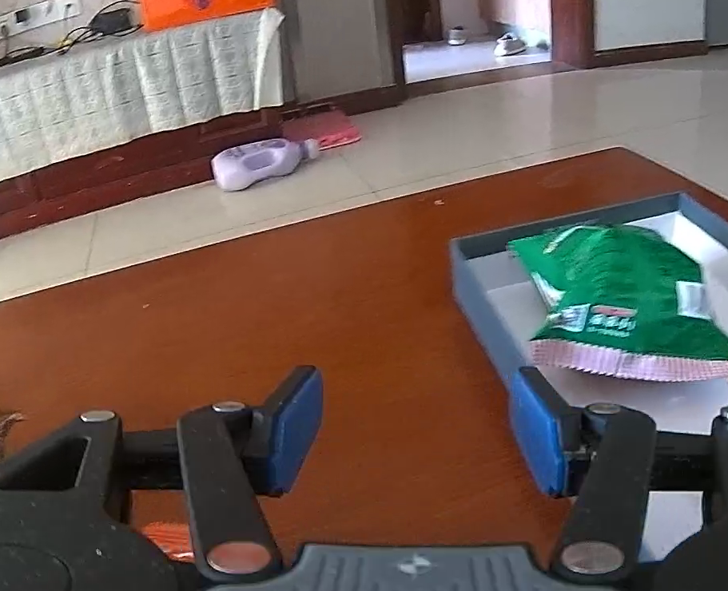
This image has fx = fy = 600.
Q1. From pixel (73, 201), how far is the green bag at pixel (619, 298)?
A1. 184.0 centimeters.

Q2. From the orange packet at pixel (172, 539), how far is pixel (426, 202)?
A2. 34.9 centimeters.

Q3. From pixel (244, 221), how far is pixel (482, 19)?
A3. 269.5 centimeters.

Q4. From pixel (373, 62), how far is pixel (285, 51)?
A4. 35.4 centimeters.

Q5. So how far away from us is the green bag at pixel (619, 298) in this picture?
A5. 24.1 centimeters.

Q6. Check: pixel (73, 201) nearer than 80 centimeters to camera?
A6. No.

